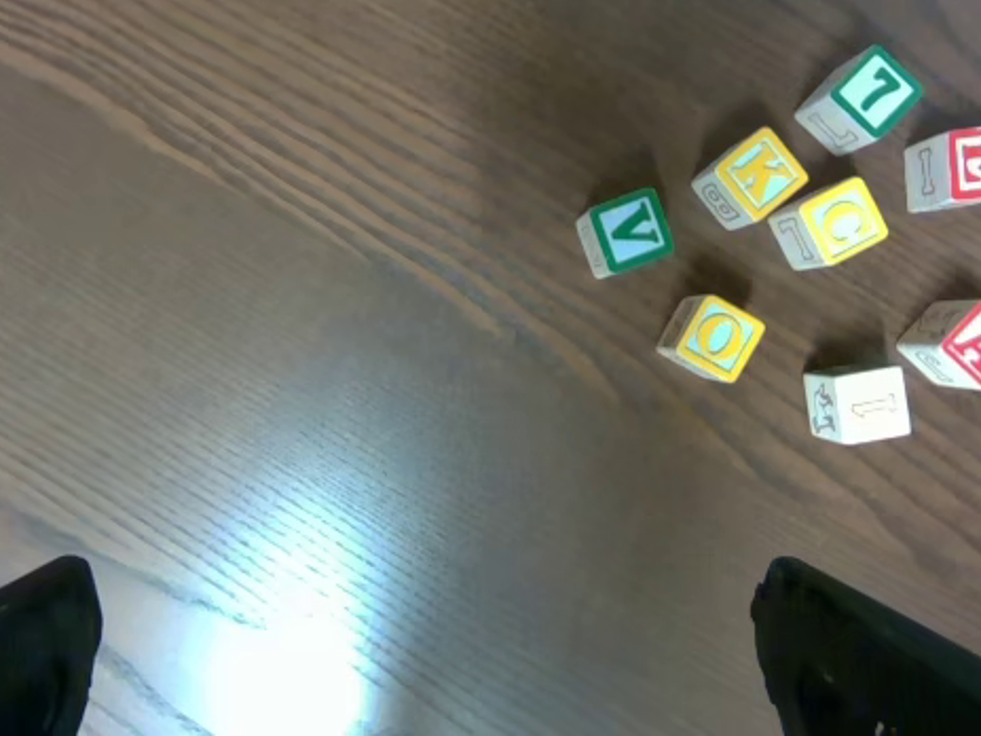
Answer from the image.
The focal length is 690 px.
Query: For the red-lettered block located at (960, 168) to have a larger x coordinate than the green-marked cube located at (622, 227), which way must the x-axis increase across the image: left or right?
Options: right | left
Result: right
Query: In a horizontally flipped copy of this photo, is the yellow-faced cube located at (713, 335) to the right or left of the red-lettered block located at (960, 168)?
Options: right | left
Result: right
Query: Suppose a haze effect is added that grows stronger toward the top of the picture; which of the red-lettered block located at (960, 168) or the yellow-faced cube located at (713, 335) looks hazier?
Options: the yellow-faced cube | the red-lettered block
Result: the red-lettered block
